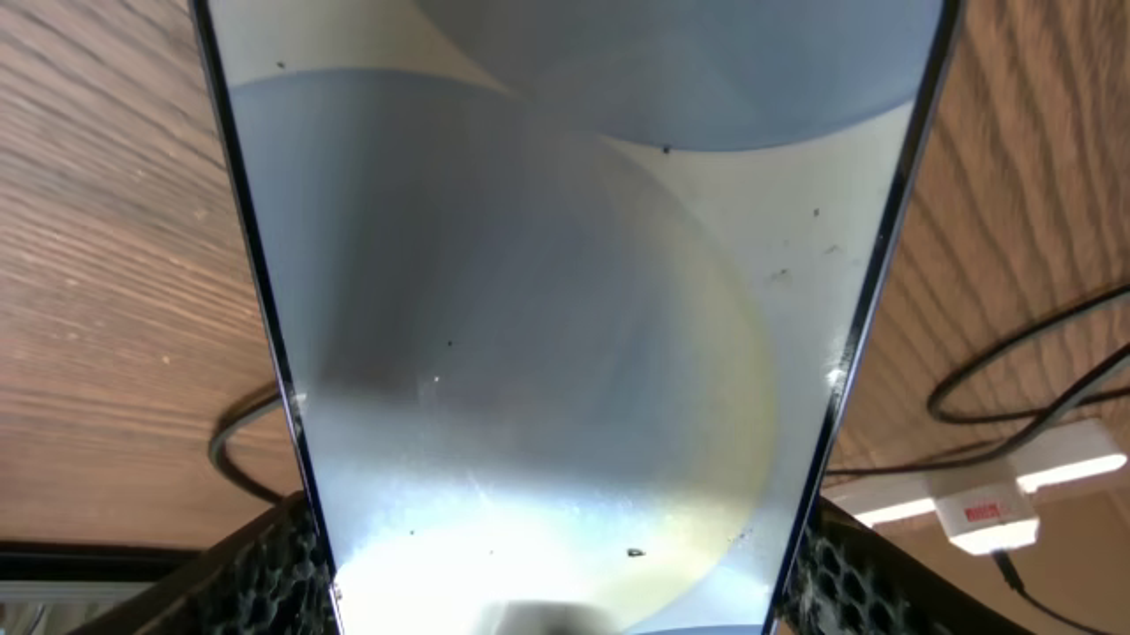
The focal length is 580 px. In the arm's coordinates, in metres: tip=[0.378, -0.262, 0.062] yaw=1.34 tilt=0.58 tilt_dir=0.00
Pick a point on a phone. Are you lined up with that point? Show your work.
Phone: pixel (571, 191)
Spot straight below the gripper: (560, 521)
Offset right in the image ≈ 0.005 m
Offset up in the image ≈ 0.050 m
Image right, in the arm's axes = (cos(yaw), sin(yaw)) = (cos(1.34), sin(1.34)) = (0.229, 0.973)
Image up, in the arm's axes = (-sin(yaw), cos(yaw)) = (-0.973, 0.229)
Move = offset right · image right + offset up · image up = 0.005 · (0.229, 0.973) + 0.050 · (-0.973, 0.229) = (-0.048, 0.016) m
New position = tip + move = (0.378, -0.262) + (-0.048, 0.016) = (0.330, -0.246) m
Length of the move = √((-0.048)² + 0.016²) = 0.051 m
Lined up (within 0.02 m)? 0.051 ≥ 0.02, so no
